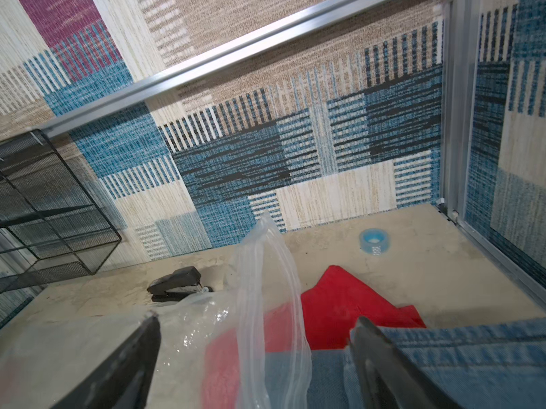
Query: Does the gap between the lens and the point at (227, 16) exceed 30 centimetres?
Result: Yes
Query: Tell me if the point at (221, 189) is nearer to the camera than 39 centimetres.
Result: No
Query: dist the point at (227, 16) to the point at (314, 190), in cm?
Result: 36.1 centimetres
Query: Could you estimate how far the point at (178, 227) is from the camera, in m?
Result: 0.612 metres
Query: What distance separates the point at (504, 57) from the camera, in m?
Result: 0.336 metres
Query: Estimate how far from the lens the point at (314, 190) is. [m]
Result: 0.547 metres
